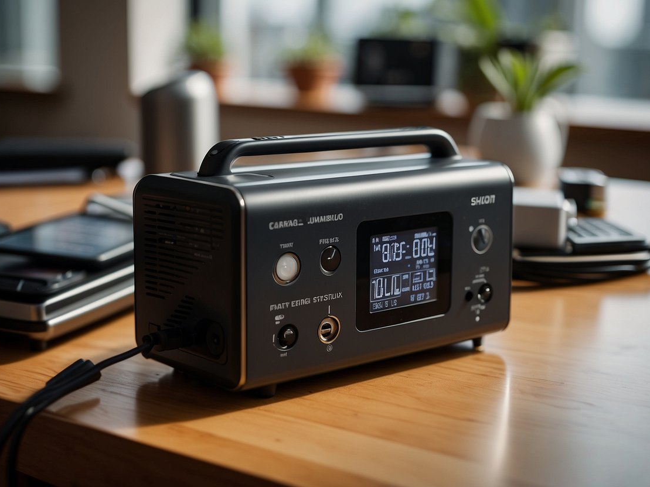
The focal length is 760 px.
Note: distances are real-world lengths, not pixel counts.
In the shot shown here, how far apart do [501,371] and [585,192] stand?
2.40ft

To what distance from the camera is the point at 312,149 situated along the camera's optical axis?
2.09 feet

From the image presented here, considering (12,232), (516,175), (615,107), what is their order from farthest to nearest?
(615,107), (516,175), (12,232)

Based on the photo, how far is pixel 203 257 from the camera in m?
0.57

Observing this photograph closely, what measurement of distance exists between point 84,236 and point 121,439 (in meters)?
0.38

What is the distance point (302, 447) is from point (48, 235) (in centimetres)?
46

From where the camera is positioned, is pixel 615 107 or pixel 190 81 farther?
pixel 615 107

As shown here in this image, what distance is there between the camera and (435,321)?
0.67 meters

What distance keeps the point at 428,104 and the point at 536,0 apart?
0.54 metres

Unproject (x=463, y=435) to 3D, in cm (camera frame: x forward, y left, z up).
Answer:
(55, -10, -14)

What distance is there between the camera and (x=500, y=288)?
2.33 ft

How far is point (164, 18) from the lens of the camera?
3.33 metres

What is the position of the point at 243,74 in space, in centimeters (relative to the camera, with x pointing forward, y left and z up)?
(349, 37, 78)

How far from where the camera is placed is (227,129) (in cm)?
314

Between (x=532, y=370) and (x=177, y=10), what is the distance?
9.99 feet

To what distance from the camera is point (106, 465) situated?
536 mm

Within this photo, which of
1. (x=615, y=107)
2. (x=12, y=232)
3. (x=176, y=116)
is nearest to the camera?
(x=12, y=232)

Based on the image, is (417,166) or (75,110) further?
(75,110)

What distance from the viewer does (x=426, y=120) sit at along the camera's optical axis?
266 centimetres

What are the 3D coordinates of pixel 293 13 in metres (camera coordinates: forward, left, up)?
(3.19, 0.13, 0.96)

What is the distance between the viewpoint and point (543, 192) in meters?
1.06

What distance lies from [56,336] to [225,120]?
249 centimetres

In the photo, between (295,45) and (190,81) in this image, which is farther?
(295,45)
